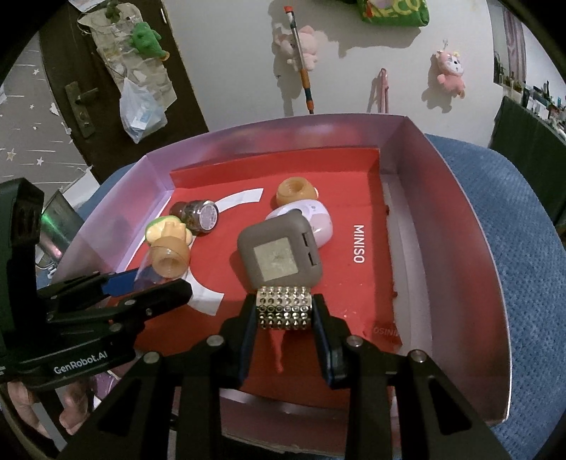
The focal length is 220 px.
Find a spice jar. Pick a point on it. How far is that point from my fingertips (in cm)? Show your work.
Where the fingertips would meet: at (285, 305), depth ≈ 12.9 cm
Spice jar: at (198, 215), depth ≈ 18.8 cm
Forward = object depth − fingertip depth = 18.8 − 12.9 = 5.9 cm
Right of the fingertips ≈ -8.0 cm
Down from the fingertips ≈ -6.4 cm
Straight-line distance = √(forward² + right² + down²) = √(5.9² + (-8.0)² + (-6.4)²) = 11.8 cm
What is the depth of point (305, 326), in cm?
11.2
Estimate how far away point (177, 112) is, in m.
0.923
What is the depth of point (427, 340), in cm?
10.0
